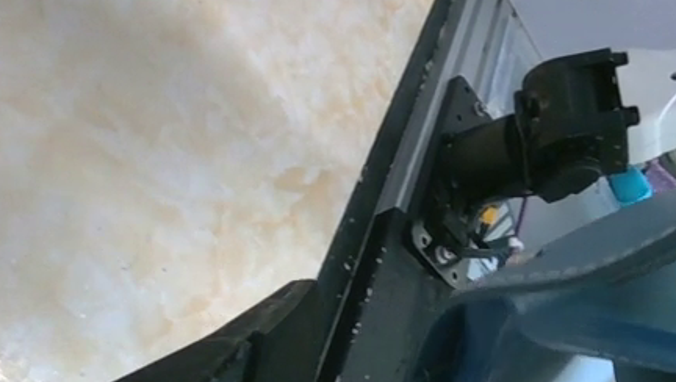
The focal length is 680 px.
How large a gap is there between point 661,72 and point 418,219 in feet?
0.63

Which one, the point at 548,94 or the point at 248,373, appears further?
the point at 548,94

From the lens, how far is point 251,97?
0.39 meters

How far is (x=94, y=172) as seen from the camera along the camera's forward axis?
307mm

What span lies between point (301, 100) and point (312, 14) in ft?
0.24

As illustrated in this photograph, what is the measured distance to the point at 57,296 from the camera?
0.28 m

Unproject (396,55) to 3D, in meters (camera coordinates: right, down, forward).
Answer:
(0.048, -0.106, 0.534)

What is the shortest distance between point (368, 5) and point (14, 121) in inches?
11.80

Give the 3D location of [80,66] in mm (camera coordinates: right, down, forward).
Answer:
(-109, -53, 318)

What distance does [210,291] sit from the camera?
0.34 meters

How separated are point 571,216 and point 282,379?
25.43 inches

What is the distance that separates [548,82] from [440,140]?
105 mm

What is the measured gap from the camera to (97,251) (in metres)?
0.30

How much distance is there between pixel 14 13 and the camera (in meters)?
0.30

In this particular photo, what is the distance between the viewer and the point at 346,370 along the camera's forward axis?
0.39 metres

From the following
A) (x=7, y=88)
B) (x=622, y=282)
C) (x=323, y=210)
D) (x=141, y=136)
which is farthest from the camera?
(x=323, y=210)

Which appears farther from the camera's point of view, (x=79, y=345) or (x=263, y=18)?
(x=263, y=18)

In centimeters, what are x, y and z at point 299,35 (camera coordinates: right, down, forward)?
(-2.2, -9.9, 44.4)

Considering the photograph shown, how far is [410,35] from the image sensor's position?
0.56m

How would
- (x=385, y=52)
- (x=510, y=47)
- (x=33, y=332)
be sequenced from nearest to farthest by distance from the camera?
(x=33, y=332)
(x=385, y=52)
(x=510, y=47)

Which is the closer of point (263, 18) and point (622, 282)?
point (622, 282)

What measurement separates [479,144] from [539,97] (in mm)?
63

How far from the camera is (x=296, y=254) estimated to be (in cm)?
38.5
